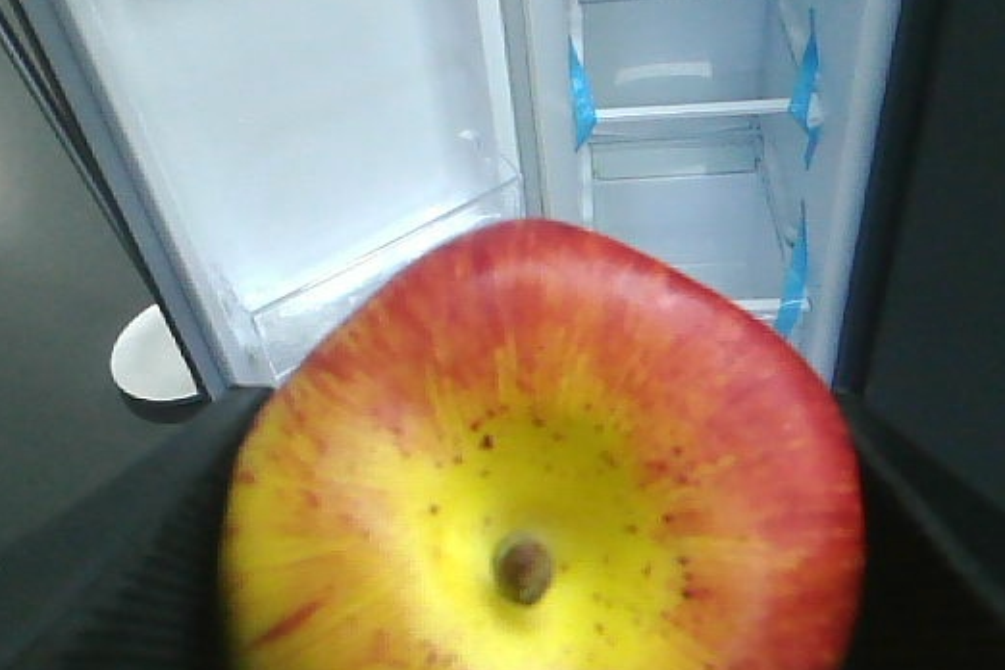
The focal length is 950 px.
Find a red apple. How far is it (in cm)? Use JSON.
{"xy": [547, 484], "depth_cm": 9.4}
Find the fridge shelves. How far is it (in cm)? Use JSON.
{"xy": [682, 41], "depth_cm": 148.4}
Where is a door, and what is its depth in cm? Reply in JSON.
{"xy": [299, 77], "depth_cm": 76.7}
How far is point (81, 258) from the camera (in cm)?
206.1
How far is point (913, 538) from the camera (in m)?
0.087
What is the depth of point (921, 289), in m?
1.088
